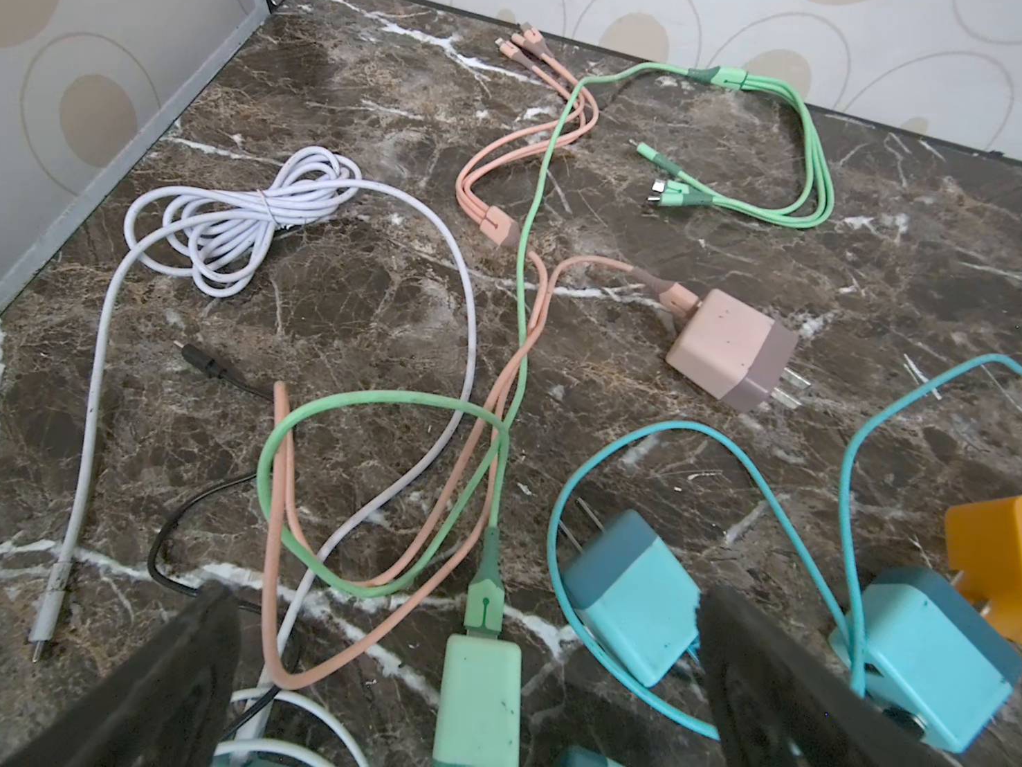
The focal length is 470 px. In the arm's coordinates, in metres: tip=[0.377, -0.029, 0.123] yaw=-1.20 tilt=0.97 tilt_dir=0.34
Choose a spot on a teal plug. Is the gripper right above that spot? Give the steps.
Teal plug: at (628, 597)
Going straight down, the gripper lands at: (446, 624)
Offset right in the image ≈ 0.068 m
Offset up in the image ≈ 0.008 m
Image right, in the arm's axes = (cos(yaw), sin(yaw)) = (cos(-1.20), sin(-1.20)) = (0.362, -0.932)
Image up, in the arm's axes = (-sin(yaw), cos(yaw)) = (0.932, 0.362)
Move = offset right × image right + offset up × image up = 0.068 × (0.362, -0.932) + 0.008 × (0.932, 0.362) = (0.032, -0.060) m
Target = tip + move = (0.377, -0.029) + (0.032, -0.060) = (0.409, -0.089) m
Distance to move = √(0.032² + (-0.060)²) = 0.068 m
Lined up (within 0.02 m)? 0.068 ≥ 0.02, so no
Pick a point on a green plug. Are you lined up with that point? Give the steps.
Green plug: at (479, 684)
Going straight down, the gripper lands at: (446, 624)
Offset right in the image ≈ 0.011 m
Offset up in the image ≈ -0.017 m
Image right, in the arm's axes = (cos(yaw), sin(yaw)) = (cos(-1.20), sin(-1.20)) = (0.362, -0.932)
Image up, in the arm's axes = (-sin(yaw), cos(yaw)) = (0.932, 0.362)
Move = offset right × image right + offset up × image up = 0.011 × (0.362, -0.932) + (-0.017) × (0.932, 0.362) = (-0.012, -0.016) m
Target = tip + move = (0.377, -0.029) + (-0.012, -0.016) = (0.365, -0.045) m
Distance to move = √((-0.012)² + (-0.016)²) = 0.02000 m
Lined up (within 0.02 m)? 0.02000 ≥ 0.02, so no
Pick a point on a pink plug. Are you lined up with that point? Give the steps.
Pink plug: at (730, 349)
Going straight down, the gripper lands at: (446, 624)
Offset right in the image ≈ 0.134 m
Offset up in the image ≈ 0.107 m
Image right, in the arm's axes = (cos(yaw), sin(yaw)) = (cos(-1.20), sin(-1.20)) = (0.362, -0.932)
Image up, in the arm's axes = (-sin(yaw), cos(yaw)) = (0.932, 0.362)
Move = offset right × image right + offset up × image up = 0.134 × (0.362, -0.932) + 0.107 × (0.932, 0.362) = (0.148, -0.086) m
Target = tip + move = (0.377, -0.029) + (0.148, -0.086) = (0.525, -0.115) m
Distance to move = √(0.148² + (-0.086)²) = 0.171 m
Lined up (within 0.02 m)? 0.171 ≥ 0.02, so no
